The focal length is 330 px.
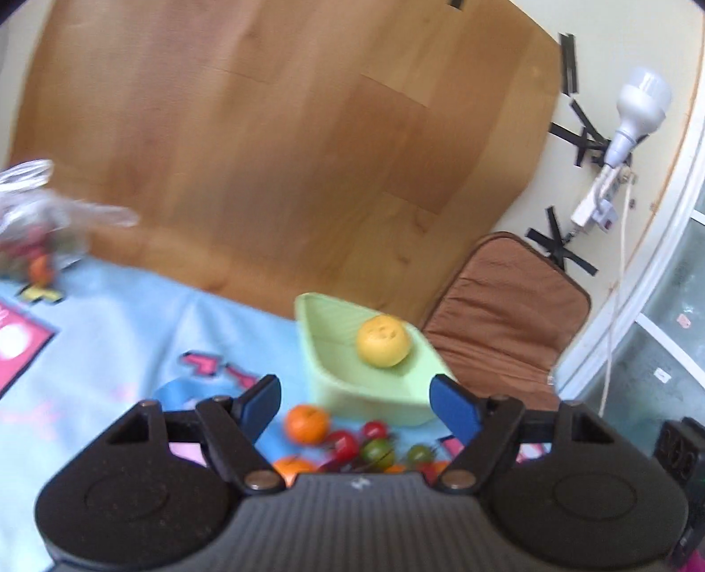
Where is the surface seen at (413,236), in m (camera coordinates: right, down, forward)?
(0.084, -0.068, 0.451)

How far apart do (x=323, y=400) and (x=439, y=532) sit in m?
0.25

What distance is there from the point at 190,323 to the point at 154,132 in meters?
0.24

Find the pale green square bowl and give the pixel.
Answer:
(352,388)

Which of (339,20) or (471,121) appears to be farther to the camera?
(471,121)

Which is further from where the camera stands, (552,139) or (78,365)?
(552,139)

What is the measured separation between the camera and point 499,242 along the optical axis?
0.47 meters

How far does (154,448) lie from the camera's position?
0.06 metres

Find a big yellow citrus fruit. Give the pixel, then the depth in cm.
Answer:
(382,347), 37.9 cm

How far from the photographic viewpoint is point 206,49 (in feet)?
0.94

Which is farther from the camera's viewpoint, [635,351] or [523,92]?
[635,351]

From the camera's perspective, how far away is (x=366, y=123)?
1.160 ft

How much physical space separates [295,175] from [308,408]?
0.875 ft

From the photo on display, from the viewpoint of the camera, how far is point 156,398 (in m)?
0.22

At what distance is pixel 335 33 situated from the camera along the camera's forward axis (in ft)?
0.98

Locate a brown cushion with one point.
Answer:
(507, 318)

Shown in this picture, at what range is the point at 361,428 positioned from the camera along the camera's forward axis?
0.28 metres

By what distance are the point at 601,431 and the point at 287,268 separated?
0.42 m

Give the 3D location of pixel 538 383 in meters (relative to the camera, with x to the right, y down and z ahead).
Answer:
(0.373, 0.192, 0.571)

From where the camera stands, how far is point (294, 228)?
41.9cm
